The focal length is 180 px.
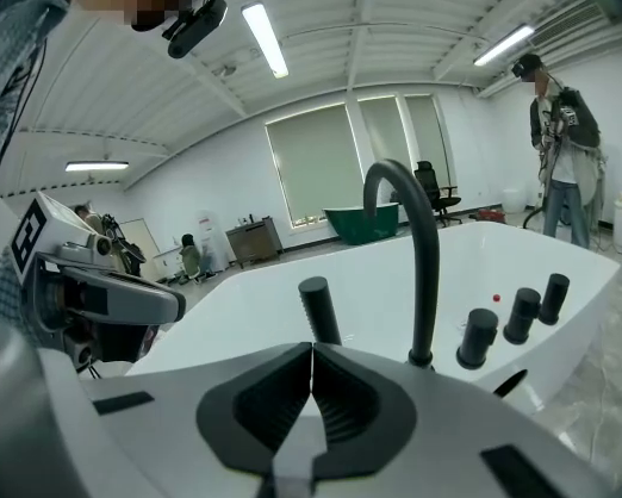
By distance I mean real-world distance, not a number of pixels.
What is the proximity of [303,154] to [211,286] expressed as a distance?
9.559 ft

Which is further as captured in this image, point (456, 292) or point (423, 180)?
point (423, 180)

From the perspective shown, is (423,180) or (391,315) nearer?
(391,315)

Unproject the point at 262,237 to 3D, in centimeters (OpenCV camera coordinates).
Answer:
(-86.8, -20.6, 316.2)

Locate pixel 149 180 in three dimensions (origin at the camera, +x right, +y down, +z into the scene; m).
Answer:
(-3.891, -1.686, 3.323)

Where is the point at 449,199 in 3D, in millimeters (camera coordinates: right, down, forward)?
(2317, -841, 2517)

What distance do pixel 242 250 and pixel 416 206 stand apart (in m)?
3.378

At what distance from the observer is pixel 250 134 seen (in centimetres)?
304.9

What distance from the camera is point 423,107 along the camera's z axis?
2704 mm

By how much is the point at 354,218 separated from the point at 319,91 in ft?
7.785

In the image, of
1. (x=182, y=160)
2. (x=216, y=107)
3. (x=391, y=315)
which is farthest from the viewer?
(x=182, y=160)

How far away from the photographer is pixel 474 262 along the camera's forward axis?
2.438 feet

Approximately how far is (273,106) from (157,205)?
11.270 ft

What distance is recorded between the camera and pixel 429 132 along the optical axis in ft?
9.321

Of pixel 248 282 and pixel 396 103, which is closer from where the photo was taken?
pixel 248 282

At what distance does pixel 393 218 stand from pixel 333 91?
2518 mm

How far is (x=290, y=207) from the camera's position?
3490 mm

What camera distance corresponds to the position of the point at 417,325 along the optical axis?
18.1 cm

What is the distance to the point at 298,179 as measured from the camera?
3.328 metres

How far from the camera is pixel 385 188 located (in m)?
3.270

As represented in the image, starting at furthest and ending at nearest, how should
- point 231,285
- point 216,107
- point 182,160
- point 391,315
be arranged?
point 182,160
point 216,107
point 231,285
point 391,315

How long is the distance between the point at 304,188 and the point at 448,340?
127.56 inches

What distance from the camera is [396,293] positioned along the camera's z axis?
2.271 feet
